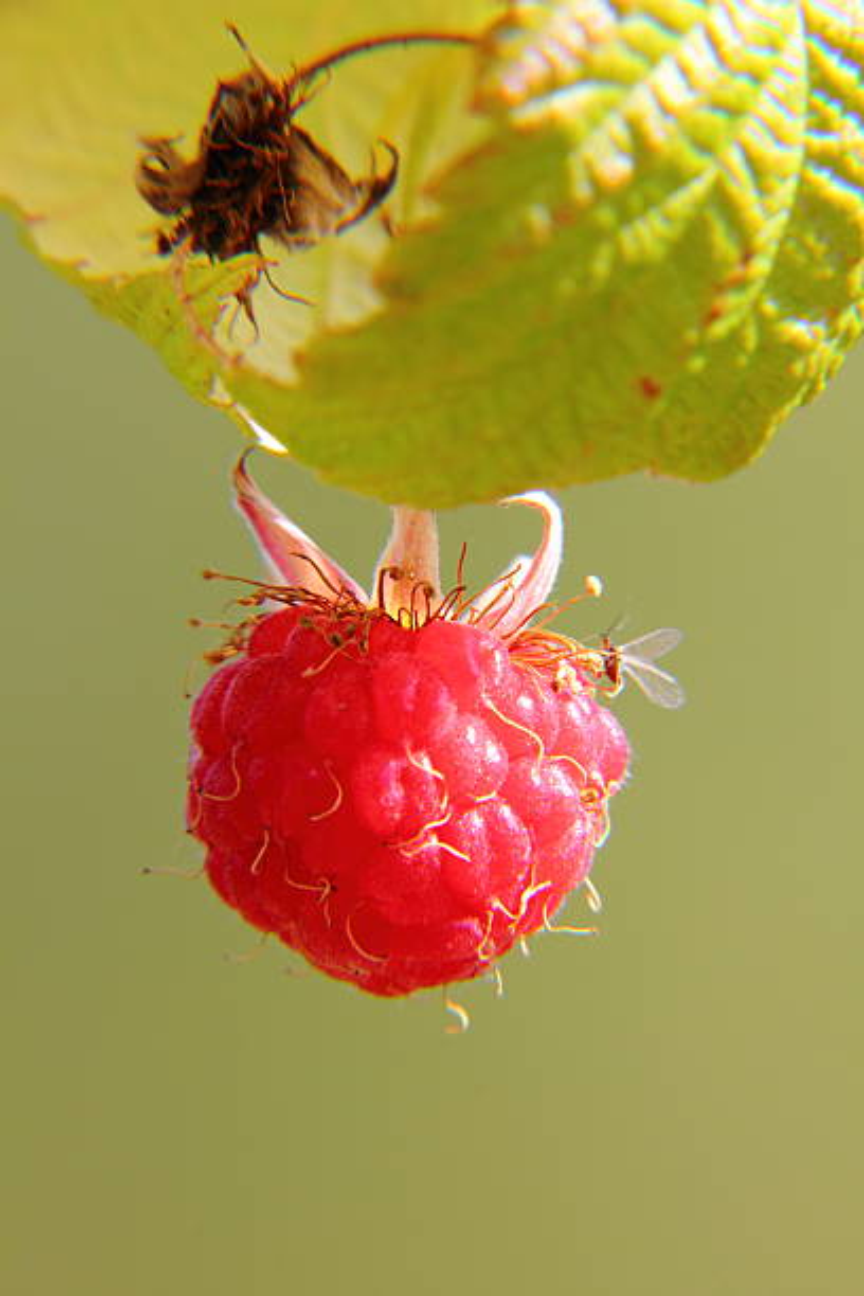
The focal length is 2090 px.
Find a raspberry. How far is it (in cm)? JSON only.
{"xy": [397, 769], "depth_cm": 7.9}
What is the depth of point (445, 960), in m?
0.081
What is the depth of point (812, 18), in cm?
6.3
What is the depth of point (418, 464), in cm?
6.2
